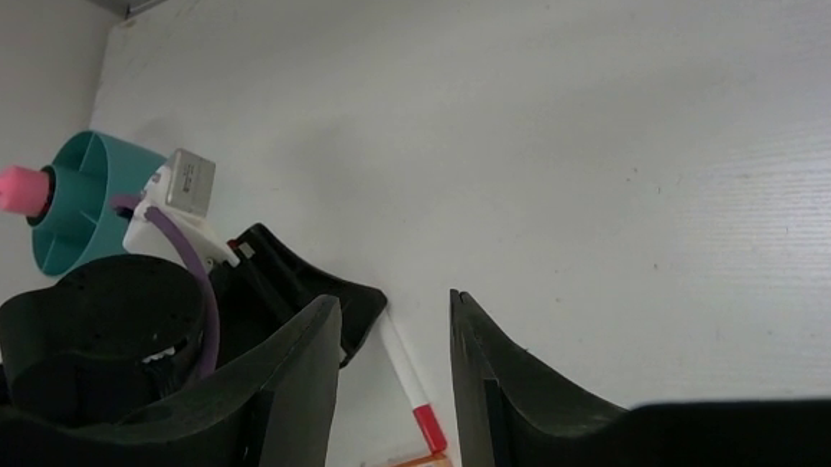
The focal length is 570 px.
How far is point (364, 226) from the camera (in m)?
0.448
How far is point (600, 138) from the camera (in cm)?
35.3
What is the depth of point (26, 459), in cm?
3.5
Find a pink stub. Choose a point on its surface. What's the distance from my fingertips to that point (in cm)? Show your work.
Where the fingertips would meet: pixel (394, 306), depth ≈ 14.9 cm
Pink stub: pixel (19, 191), depth ≈ 49.3 cm
Forward = object depth − fingertip depth = 49.3 − 14.9 = 34.4 cm
Right of the fingertips ≈ -34.1 cm
Down from the fingertips ≈ -5.5 cm
Distance = √(forward² + right² + down²) = √(34.4² + (-34.1)² + (-5.5)²) = 48.7 cm
